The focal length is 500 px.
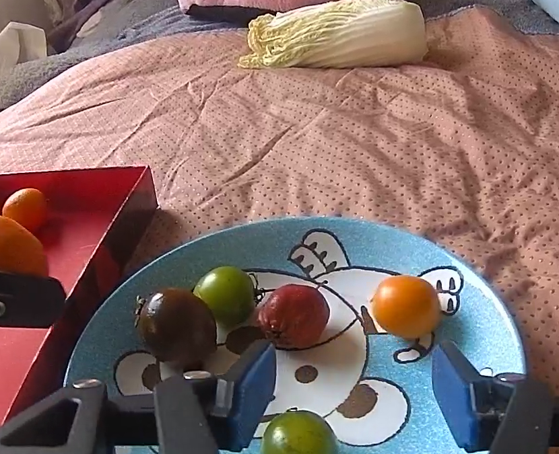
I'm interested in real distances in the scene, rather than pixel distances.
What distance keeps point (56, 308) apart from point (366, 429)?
13.3cm

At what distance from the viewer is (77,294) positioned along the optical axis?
0.242 metres

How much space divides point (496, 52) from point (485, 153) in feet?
0.608

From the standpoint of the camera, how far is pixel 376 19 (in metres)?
0.473

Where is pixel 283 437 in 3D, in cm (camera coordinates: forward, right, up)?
(17.4, 0.0, -7.7)

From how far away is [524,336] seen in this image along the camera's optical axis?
216 millimetres

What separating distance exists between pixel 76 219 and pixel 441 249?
25.6cm

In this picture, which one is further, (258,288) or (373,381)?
(258,288)

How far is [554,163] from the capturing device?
33.6 cm

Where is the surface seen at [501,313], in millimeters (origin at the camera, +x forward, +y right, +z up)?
(206, 98, -39)

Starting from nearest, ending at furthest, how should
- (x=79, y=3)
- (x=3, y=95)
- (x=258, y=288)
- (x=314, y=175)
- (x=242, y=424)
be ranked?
(x=242, y=424), (x=258, y=288), (x=314, y=175), (x=3, y=95), (x=79, y=3)

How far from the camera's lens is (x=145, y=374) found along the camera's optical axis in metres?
0.237

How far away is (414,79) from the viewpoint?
452mm

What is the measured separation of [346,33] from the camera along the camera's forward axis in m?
0.489

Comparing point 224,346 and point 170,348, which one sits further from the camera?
point 224,346

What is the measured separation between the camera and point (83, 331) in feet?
0.800

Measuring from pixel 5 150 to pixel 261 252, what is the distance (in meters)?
0.349
